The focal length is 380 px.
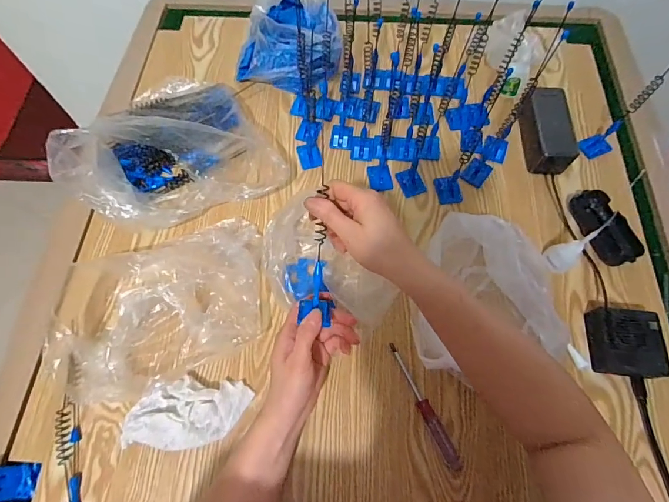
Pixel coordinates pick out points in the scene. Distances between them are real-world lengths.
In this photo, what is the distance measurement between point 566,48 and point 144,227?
761 mm

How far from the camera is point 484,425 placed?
17.59 inches

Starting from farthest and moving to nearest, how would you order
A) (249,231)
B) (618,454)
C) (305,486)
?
(249,231), (305,486), (618,454)

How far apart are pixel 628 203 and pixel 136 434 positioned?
0.73 m

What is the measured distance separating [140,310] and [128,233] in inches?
5.14

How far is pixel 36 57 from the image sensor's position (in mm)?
957

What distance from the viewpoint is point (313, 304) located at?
0.39m

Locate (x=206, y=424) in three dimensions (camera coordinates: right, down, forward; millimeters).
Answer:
(-150, 202, 440)

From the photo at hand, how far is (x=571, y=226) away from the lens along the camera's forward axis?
54.2 cm

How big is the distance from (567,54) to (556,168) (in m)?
0.26

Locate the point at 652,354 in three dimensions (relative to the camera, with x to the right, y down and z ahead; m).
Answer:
(0.374, 0.121, 0.444)

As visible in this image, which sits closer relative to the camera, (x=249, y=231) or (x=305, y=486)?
(x=305, y=486)

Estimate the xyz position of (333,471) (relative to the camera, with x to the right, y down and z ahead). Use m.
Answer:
(-0.001, 0.252, 0.433)

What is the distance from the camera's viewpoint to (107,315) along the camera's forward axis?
49.9 centimetres

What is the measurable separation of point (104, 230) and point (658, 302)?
0.78m

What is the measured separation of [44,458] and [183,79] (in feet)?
1.88

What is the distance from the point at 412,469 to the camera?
43.3 centimetres

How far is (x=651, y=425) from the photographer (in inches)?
17.55

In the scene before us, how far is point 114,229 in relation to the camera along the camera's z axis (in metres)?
0.55

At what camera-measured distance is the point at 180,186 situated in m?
0.57

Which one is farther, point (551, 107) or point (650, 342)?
point (551, 107)

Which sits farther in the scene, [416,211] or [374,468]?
[416,211]

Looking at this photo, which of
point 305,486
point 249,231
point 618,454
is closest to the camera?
point 618,454
